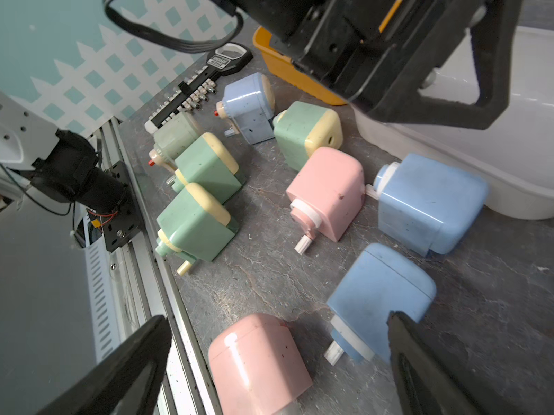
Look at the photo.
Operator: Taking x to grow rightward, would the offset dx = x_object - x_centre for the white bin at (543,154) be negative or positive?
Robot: Positive
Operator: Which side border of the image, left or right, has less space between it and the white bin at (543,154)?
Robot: Right
